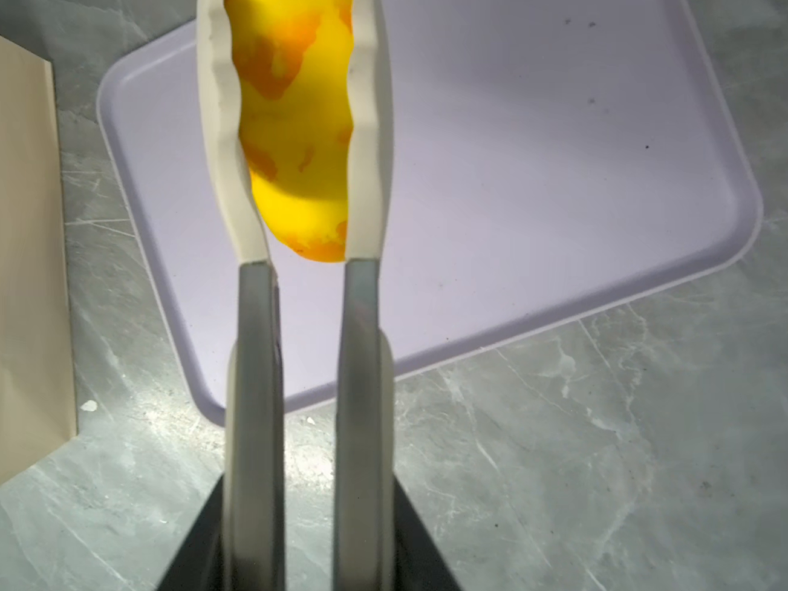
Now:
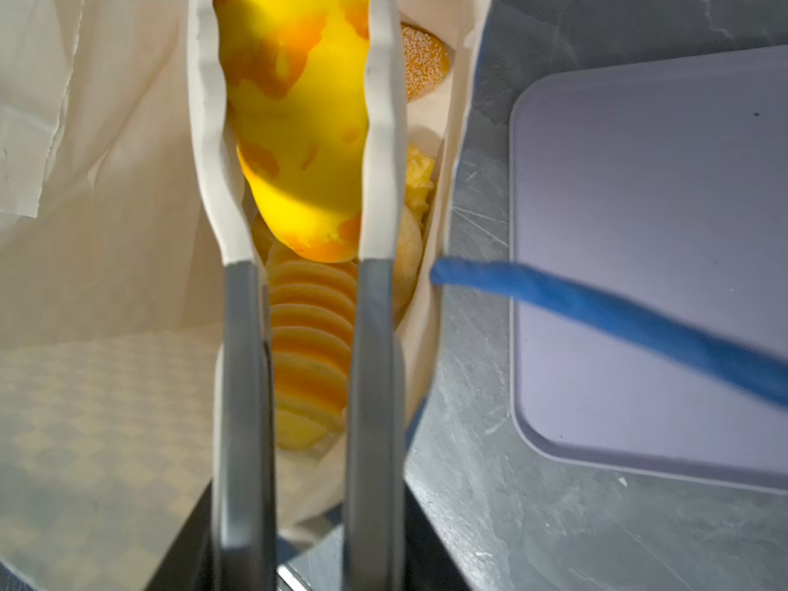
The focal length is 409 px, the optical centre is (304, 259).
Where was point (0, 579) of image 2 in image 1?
out of view
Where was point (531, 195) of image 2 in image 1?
[148, 184]
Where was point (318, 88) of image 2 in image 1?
moved
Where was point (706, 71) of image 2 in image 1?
hidden
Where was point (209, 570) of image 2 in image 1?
on the gripper
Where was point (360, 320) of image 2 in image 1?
moved
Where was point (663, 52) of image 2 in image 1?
hidden
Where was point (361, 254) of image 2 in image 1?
moved
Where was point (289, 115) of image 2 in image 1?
moved
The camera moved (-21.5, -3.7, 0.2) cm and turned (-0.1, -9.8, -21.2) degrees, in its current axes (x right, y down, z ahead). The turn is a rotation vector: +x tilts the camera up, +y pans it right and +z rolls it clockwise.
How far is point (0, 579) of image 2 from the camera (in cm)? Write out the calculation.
In image 1: out of view, so can't triangulate
Estimated depth ~ 45.5 cm
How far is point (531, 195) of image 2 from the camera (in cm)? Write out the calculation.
In image 1: (148, 184)
Lens distortion: small
With the camera's turn undone = (148, 184) rotated by (0.1, 9.8, 21.2) degrees = (258, 150)
Parallax in x = 258 - 531 = -273 px
Pixels from centre = 258 - 304 = -46 px
Depth = (focal length * move right - pixels from centre * move ahead) / parallax = (409 * (-21.5) - (-46) * 0.2) / (-273) = (-8793.5 - (-9.2)) / (-273) = -8784.3 / (-273) = 32.2 cm
